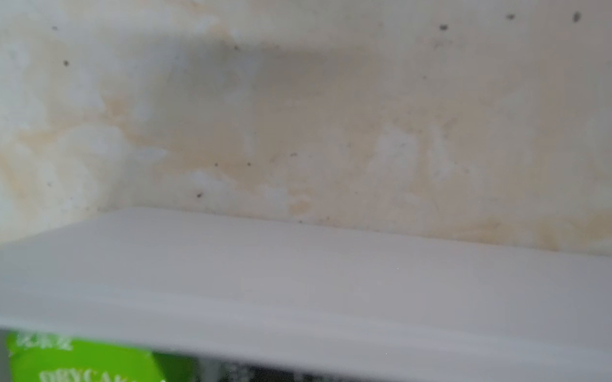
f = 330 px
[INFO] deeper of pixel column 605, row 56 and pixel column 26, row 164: pixel column 26, row 164
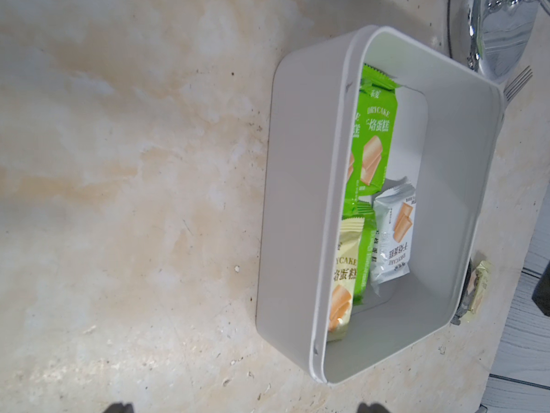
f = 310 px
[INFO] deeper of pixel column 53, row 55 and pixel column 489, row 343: pixel column 489, row 343
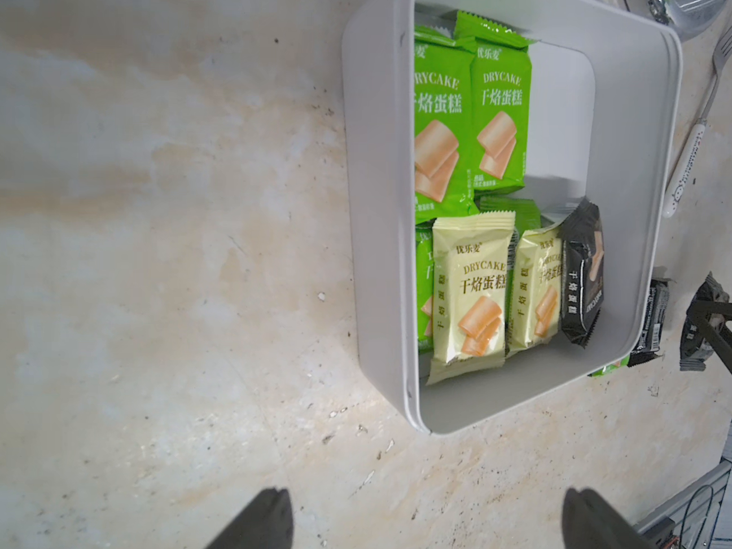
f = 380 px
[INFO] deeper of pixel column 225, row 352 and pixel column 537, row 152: pixel column 537, row 152
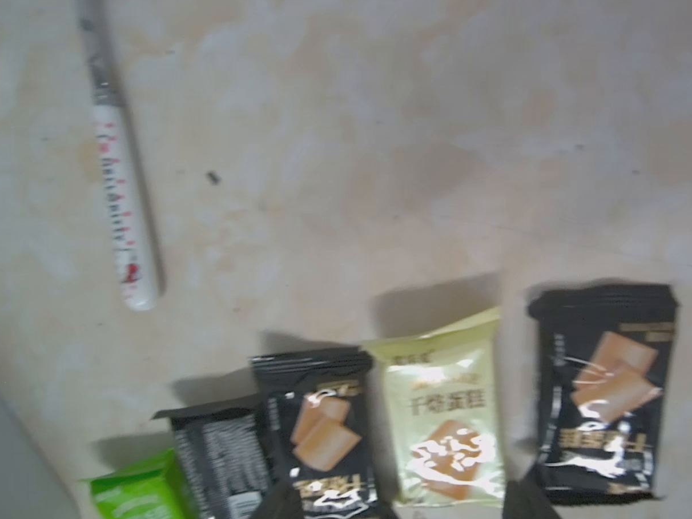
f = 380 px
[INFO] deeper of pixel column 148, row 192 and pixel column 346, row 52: pixel column 148, row 192
